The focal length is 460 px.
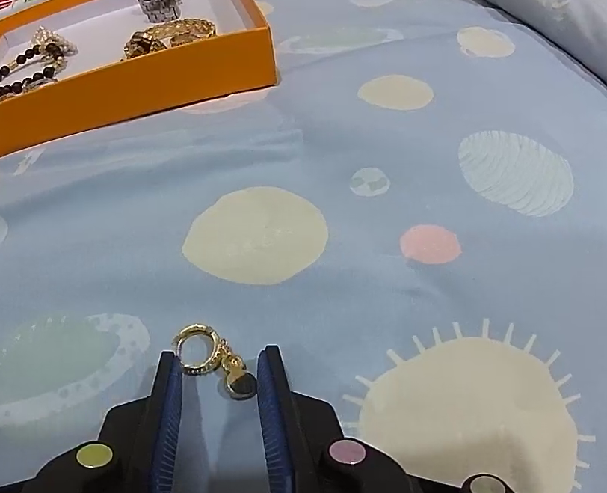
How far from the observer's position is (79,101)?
0.196 m

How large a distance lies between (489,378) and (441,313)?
25mm

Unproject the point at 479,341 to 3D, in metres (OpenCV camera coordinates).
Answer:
(0.052, 0.027, 0.126)

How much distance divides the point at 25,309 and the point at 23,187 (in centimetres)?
7.4

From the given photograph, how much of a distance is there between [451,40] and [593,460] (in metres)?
0.228

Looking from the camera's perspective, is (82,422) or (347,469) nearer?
(347,469)

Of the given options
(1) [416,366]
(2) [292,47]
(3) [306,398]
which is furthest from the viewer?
(2) [292,47]

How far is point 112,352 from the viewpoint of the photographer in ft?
0.429

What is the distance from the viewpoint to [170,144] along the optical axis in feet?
0.636

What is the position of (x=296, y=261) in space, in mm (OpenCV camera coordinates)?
(-2, 5, 148)

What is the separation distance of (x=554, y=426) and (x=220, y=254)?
11.7 centimetres

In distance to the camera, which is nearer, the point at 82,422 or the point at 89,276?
the point at 82,422

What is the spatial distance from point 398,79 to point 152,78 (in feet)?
0.389

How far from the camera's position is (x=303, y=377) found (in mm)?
123

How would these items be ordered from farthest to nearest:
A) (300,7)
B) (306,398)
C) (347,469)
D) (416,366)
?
(300,7)
(416,366)
(306,398)
(347,469)

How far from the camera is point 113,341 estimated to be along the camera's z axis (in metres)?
0.133

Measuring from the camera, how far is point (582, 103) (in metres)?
0.199

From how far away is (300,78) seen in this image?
0.223 m

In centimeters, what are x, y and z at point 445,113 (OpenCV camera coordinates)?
(6.5, -5.9, 19.5)

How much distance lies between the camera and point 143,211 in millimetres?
168

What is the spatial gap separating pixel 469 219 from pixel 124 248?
0.122m

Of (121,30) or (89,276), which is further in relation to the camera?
(121,30)

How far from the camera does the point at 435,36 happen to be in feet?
0.814
